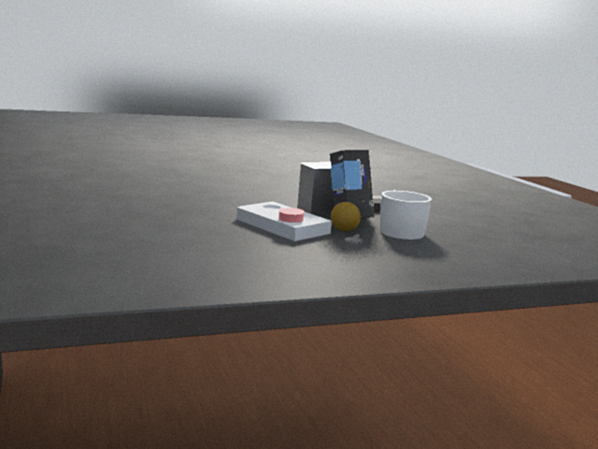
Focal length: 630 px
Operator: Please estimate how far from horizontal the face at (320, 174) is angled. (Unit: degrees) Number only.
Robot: 90
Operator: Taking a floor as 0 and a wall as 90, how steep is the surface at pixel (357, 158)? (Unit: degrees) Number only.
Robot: 71
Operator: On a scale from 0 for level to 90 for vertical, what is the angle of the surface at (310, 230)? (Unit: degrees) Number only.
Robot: 89
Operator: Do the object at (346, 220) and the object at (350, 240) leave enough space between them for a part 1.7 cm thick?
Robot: No.
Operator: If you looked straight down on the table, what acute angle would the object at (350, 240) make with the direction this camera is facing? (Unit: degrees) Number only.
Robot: 3
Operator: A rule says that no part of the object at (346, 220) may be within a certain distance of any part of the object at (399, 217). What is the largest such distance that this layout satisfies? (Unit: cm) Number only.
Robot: 3.0
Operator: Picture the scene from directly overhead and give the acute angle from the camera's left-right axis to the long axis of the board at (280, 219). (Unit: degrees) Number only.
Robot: 45
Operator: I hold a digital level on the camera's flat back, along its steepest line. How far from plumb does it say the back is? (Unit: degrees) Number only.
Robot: 15
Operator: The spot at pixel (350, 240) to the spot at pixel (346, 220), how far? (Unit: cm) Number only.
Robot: 3.7
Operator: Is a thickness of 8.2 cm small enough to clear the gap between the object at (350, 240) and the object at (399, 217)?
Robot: No.
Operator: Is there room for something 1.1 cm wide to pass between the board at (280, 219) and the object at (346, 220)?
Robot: No.
